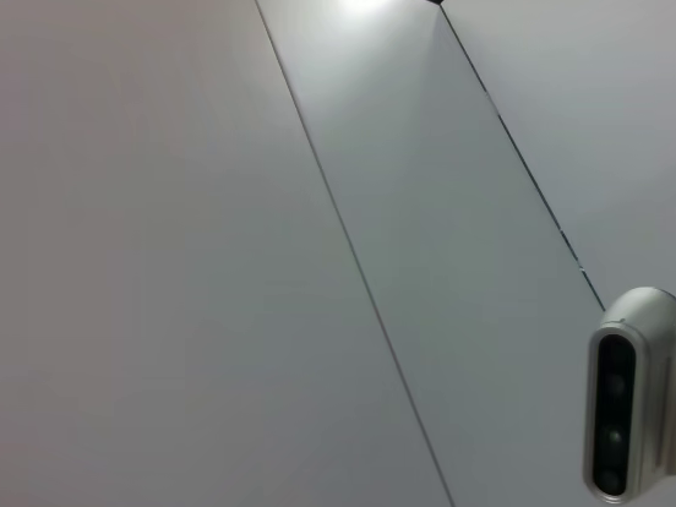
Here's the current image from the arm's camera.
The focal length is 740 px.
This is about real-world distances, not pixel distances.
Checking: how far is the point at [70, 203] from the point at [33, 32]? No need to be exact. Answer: I get 6 inches.
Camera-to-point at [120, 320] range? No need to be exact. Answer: 20 inches from the camera.
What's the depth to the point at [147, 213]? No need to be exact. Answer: It's about 23 inches away.
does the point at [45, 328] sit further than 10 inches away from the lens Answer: yes
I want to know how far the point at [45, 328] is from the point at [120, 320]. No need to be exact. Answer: I get 2 inches.
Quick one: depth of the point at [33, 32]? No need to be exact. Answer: The point at [33, 32] sits about 24 inches away.
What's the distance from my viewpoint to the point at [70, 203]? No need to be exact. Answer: That's 21 inches.
